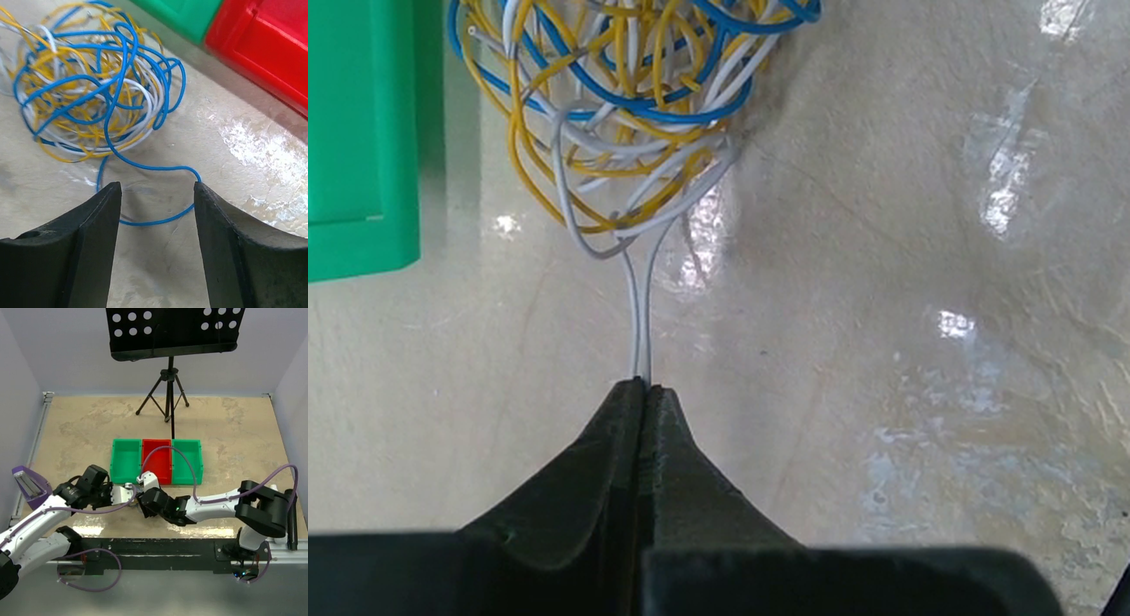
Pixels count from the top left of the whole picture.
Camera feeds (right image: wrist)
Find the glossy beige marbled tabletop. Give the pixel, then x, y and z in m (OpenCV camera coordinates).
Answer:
[864, 383], at (0.041, 0.021, 0.194)

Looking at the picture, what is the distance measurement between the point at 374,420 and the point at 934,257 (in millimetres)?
200

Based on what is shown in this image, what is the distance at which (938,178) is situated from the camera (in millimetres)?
167

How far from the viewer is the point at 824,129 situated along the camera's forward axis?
0.17 meters

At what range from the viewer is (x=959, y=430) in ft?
0.63

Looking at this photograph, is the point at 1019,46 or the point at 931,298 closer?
the point at 1019,46

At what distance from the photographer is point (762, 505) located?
0.719ft

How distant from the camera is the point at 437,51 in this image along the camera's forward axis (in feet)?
0.59

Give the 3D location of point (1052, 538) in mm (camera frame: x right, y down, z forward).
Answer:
(96, 66, 201)

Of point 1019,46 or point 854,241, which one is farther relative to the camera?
point 854,241

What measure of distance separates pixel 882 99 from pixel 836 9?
0.02 metres

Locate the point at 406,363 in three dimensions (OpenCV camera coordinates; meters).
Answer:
(-0.108, 0.019, 0.228)

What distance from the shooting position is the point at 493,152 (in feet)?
0.62

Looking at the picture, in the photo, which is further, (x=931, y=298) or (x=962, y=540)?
(x=962, y=540)

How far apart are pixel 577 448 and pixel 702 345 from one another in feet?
0.32

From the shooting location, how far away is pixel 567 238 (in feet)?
0.64

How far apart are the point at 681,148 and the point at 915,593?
0.449 feet

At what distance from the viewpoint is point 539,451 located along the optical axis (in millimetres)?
231
